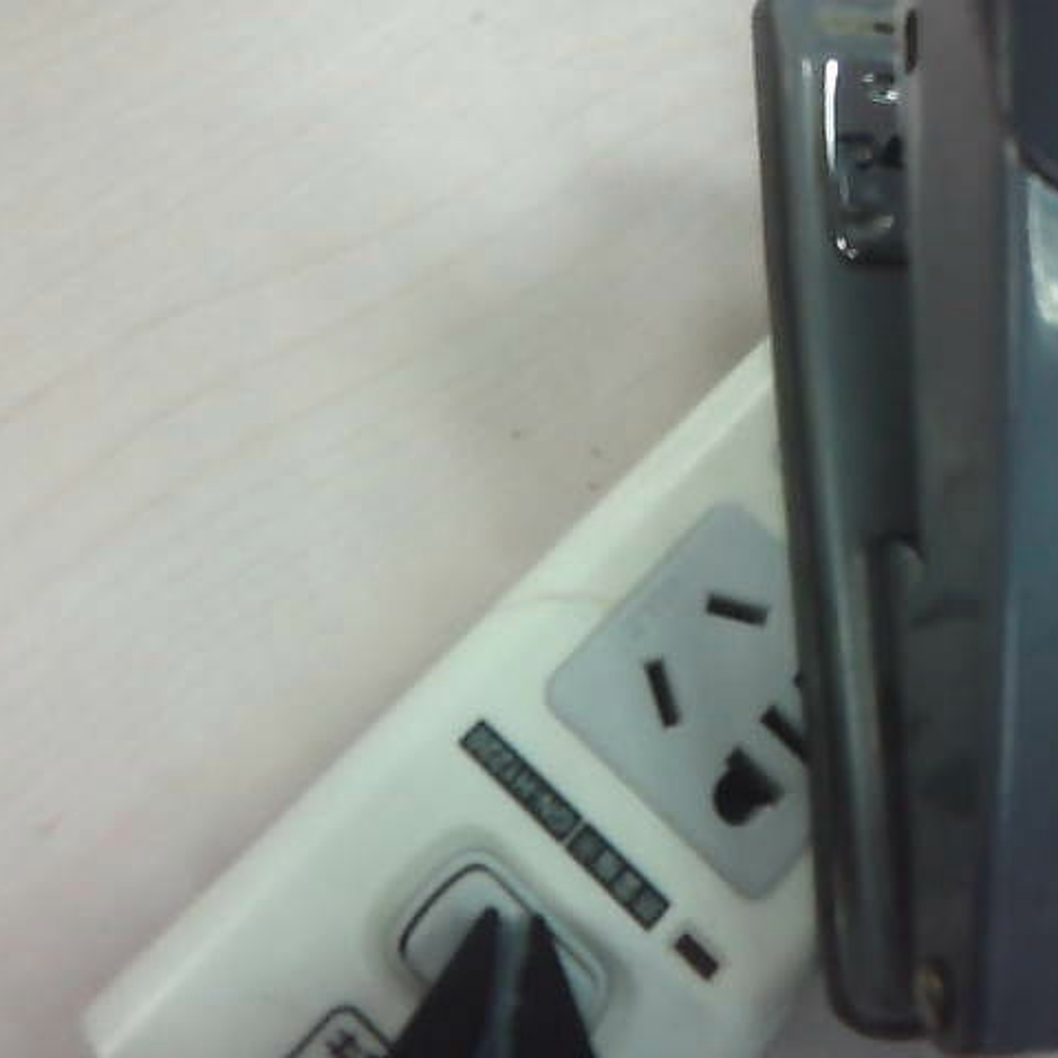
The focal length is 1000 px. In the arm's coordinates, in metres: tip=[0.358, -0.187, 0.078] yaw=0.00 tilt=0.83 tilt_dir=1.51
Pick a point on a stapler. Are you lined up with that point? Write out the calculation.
Stapler: at (1012, 508)
Where the gripper would land, going straight down: (512, 926)
Offset right in the picture ≈ 0.039 m
Offset up in the picture ≈ 0.035 m
Picture right, in the arm's axes = (cos(yaw), sin(yaw)) = (cos(0.00), sin(0.00)) = (1.000, 0.000)
Picture up, in the arm's axes = (-sin(yaw), cos(yaw)) = (0.000, 1.000)
Move = offset right × picture right + offset up × picture up = 0.039 × (1.000, 0.000) + 0.035 × (0.000, 1.000) = (0.039, 0.035) m
New position = tip + move = (0.358, -0.187) + (0.039, 0.035) = (0.397, -0.152) m
Length of the move = √(0.039² + 0.035²) = 0.052 m
Lined up (within 0.02 m)? 0.052 ≥ 0.02, so no
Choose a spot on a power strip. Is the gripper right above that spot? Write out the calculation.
Power strip: at (437, 816)
Where the gripper would land, going straight down: (512, 926)
Offset right in the picture ≈ -0.009 m
Offset up in the picture ≈ 0.011 m
Picture right, in the arm's axes = (cos(yaw), sin(yaw)) = (cos(0.00), sin(0.00)) = (1.000, 0.000)
Picture up, in the arm's axes = (-sin(yaw), cos(yaw)) = (0.000, 1.000)
Move = offset right × picture right + offset up × picture up = -0.009 × (1.000, 0.000) + 0.011 × (0.000, 1.000) = (-0.009, 0.011) m
New position = tip + move = (0.358, -0.187) + (-0.009, 0.011) = (0.349, -0.176) m
Length of the move = √((-0.009)² + 0.011²) = 0.014 m
Lined up (within 0.02 m)? 0.014 < 0.02, so yes
